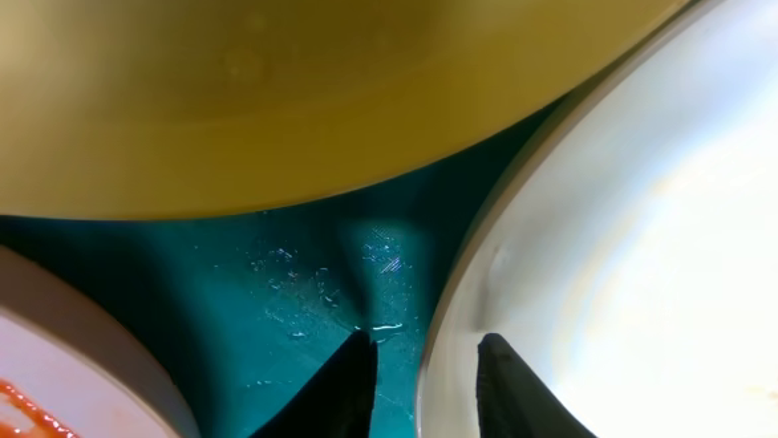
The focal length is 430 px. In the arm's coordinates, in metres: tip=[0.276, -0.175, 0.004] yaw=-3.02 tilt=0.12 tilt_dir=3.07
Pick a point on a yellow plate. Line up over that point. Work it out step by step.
Yellow plate: at (226, 86)
Going straight down, the gripper lands at: (418, 324)
Offset right in the image ≈ -0.032 m
Offset up in the image ≈ 0.057 m
Image right, in the arm's axes = (cos(yaw), sin(yaw)) = (cos(-3.02), sin(-3.02)) = (-0.993, -0.121)
Image up, in the arm's axes = (-sin(yaw), cos(yaw)) = (0.121, -0.993)
Move = offset right × image right + offset up × image up = -0.032 × (-0.993, -0.121) + 0.057 × (0.121, -0.993) = (0.039, -0.053) m
Goal = tip + move = (0.276, -0.175) + (0.039, -0.053) = (0.315, -0.228) m
Distance to move = √(0.039² + (-0.053)²) = 0.066 m
Lined up to begin with (within 0.02 m)? 0.066 ≥ 0.02, so no
